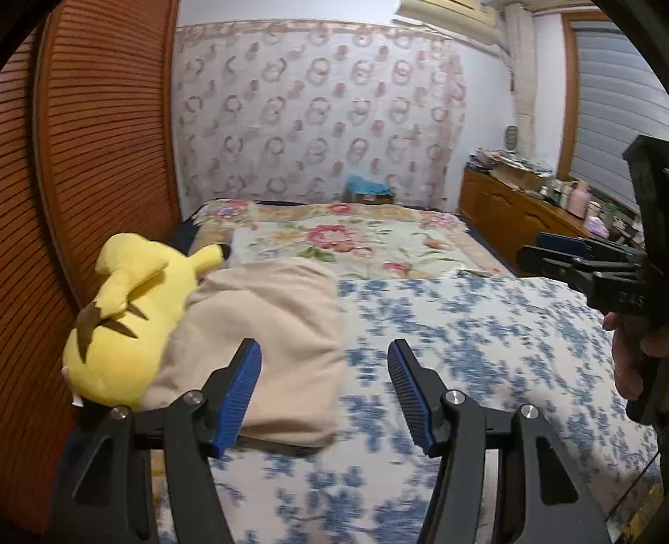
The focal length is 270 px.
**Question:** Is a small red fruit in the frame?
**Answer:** no

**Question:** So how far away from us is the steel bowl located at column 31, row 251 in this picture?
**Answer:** not in this picture

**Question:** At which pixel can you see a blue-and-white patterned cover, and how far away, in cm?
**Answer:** column 459, row 335, 28.9 cm

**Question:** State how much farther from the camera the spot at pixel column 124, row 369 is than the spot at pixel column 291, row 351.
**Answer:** 7.6 cm

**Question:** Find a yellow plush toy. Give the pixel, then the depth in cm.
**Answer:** column 127, row 308, 36.7 cm

